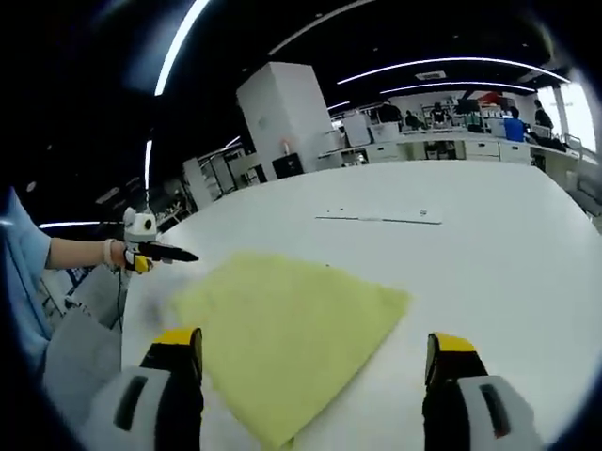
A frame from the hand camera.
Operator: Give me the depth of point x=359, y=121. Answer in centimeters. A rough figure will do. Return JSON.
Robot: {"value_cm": 197}
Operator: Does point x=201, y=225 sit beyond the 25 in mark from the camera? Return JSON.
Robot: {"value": true}
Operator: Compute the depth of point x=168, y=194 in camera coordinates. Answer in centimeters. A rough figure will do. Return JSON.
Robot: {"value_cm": 470}
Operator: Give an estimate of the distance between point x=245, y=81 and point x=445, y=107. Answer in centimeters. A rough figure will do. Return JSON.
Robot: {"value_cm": 505}
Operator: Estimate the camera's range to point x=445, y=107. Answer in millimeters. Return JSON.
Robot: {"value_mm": 3595}
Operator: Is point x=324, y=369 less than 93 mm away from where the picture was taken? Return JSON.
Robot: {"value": false}
